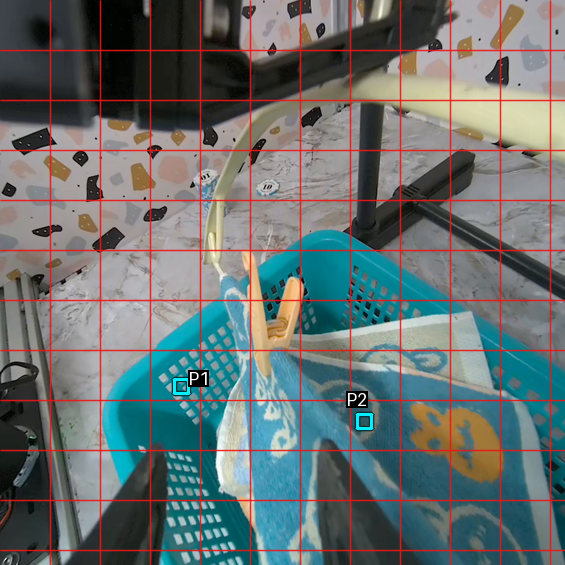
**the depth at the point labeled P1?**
roughly 11.8 inches

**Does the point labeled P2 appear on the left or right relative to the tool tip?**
right

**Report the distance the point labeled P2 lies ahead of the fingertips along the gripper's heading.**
roughly 3.4 inches

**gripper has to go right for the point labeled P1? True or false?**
false

